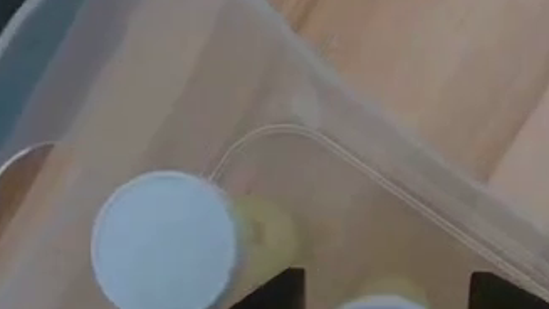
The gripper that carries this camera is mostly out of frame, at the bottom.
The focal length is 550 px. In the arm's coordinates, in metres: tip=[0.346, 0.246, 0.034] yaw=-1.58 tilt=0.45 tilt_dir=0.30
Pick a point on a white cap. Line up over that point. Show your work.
White cap: at (167, 234)
Going straight down, the gripper lands at: (398, 301)
Gap right in the picture ≈ -0.036 m
Gap up in the picture ≈ 0.013 m
Picture right, in the arm's axes = (cos(yaw), sin(yaw)) = (cos(-1.58), sin(-1.58)) = (-0.009, -1.000)
Picture up, in the arm's axes = (-sin(yaw), cos(yaw)) = (1.000, -0.009)
Move = gap right · picture right + gap up · picture up = -0.036 · (-0.009, -1.000) + 0.013 · (1.000, -0.009) = (0.013, 0.036) m
Target = tip + move = (0.346, 0.246) + (0.013, 0.036) = (0.359, 0.282) m
Length of the move = √(0.013² + 0.036²) = 0.038 m
Lined up already (within 0.02 m)? 0.038 ≥ 0.02, so no
